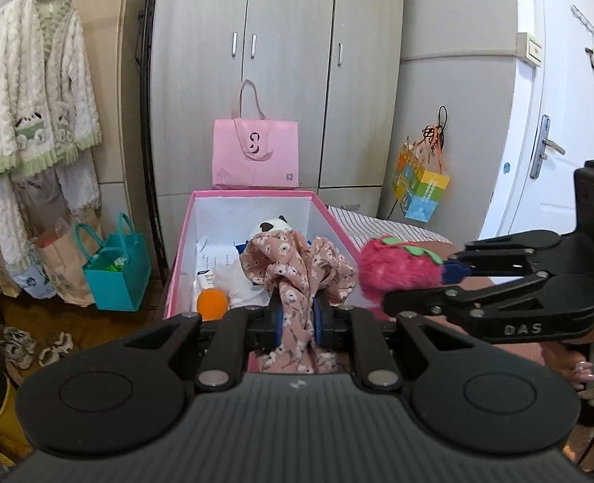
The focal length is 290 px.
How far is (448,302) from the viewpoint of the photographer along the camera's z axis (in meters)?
0.147

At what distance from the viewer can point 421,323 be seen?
89 mm

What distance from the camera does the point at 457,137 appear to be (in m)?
0.852

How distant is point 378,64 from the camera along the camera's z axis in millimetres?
1052

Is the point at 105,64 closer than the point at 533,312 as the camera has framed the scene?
No

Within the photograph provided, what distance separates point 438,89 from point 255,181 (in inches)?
31.37

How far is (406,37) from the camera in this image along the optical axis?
3.394ft

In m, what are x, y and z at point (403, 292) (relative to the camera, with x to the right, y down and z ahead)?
(0.064, 0.031, 0.165)

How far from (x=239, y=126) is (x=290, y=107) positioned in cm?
23.0

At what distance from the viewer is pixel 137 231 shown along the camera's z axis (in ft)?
4.082

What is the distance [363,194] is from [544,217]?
33.75 inches

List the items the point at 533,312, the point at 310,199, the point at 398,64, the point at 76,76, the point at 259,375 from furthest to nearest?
the point at 398,64
the point at 76,76
the point at 310,199
the point at 533,312
the point at 259,375

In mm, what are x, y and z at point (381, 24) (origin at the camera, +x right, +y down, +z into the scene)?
(369, -936, 953)

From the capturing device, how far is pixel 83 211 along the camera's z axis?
97.9cm

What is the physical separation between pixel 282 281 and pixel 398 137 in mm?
1300

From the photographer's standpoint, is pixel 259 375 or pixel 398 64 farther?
pixel 398 64

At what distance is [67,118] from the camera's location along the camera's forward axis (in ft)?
2.391

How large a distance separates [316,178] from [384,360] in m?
1.226

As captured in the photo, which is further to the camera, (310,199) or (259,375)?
(310,199)

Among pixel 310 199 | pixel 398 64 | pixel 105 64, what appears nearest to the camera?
pixel 310 199

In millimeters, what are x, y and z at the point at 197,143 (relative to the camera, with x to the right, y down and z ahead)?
(-385, -375, 1025)

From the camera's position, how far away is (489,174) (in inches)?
28.63

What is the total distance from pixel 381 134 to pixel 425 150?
32.3cm
